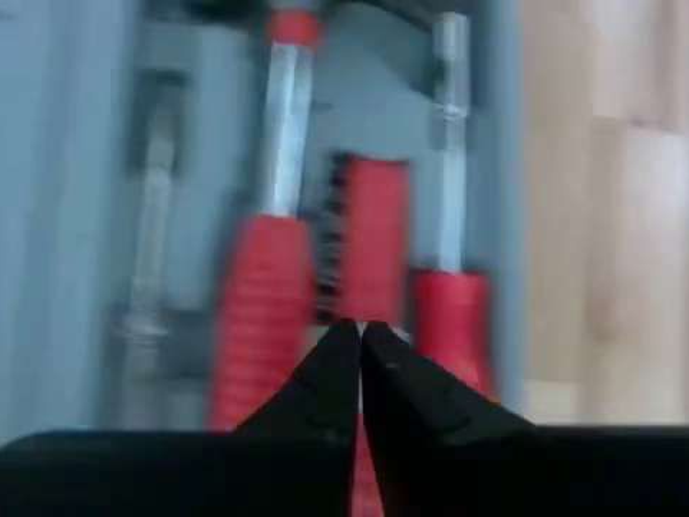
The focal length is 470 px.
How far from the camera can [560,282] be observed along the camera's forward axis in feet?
0.568

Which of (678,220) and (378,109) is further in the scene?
(678,220)

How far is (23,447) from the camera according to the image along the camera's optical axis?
33 mm

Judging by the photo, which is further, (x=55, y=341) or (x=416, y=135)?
(x=416, y=135)

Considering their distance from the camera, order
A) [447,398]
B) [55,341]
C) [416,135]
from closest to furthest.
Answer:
[447,398] < [55,341] < [416,135]

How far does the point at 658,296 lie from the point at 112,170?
0.650 ft

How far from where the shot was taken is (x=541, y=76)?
0.180 m

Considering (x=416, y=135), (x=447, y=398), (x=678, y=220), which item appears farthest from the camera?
(x=678, y=220)

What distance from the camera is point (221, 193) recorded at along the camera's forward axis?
0.432 ft

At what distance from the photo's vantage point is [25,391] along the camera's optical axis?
0.114m

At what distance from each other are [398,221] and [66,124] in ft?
0.319

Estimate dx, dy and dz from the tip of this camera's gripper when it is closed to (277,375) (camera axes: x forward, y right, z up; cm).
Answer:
(0.9, -2.2, -1.0)

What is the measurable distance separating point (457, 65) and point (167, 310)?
12.2 centimetres

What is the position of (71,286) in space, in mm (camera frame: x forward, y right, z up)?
(119, -72, -7)

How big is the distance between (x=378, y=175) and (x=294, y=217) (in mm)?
29

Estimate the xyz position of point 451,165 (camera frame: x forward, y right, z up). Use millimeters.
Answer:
(153, 35, 30)

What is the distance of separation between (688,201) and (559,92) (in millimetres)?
70

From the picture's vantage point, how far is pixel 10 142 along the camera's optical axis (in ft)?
0.393

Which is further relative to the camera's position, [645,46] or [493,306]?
[645,46]

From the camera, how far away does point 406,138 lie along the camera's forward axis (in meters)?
0.148

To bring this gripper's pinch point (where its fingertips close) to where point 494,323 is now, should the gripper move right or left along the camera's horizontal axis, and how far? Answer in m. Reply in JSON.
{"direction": "right", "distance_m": 0.044}

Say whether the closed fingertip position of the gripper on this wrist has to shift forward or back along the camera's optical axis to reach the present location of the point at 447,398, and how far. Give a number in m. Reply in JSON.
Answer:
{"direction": "back", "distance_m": 0.042}

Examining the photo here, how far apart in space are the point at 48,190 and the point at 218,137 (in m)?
0.048

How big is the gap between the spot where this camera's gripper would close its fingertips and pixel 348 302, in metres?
0.024

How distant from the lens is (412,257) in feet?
0.470

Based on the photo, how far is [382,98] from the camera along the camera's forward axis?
0.147 metres

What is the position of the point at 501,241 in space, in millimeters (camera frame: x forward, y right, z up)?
(161, 53, 6)
